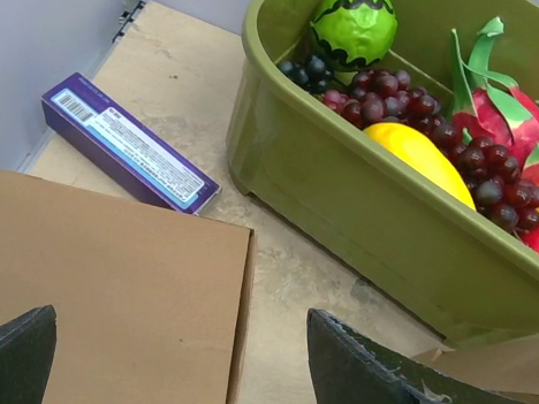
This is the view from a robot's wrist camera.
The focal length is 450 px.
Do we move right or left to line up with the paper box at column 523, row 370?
Right.

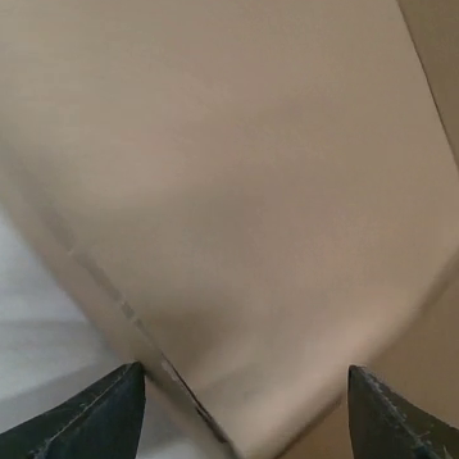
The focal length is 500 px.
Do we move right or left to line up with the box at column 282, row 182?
Right.

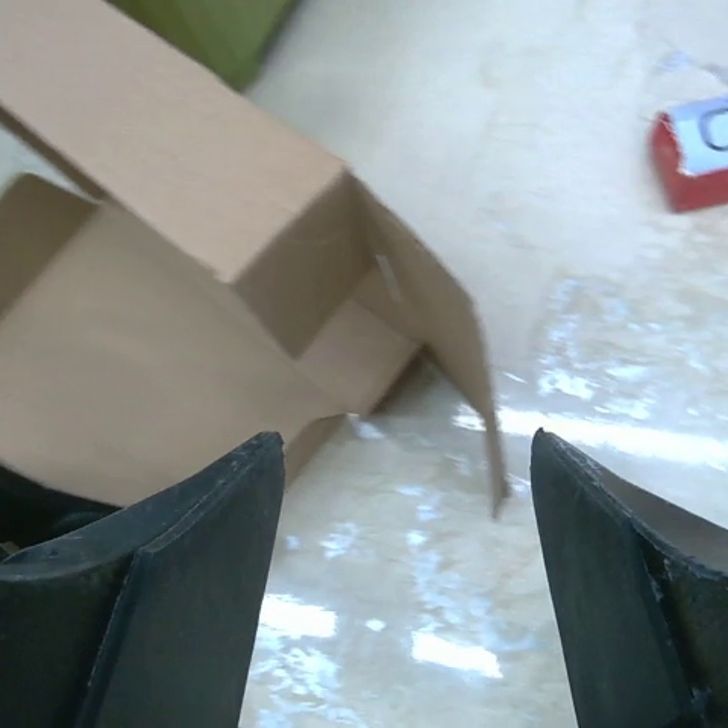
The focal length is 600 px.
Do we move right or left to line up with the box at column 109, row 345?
Left.

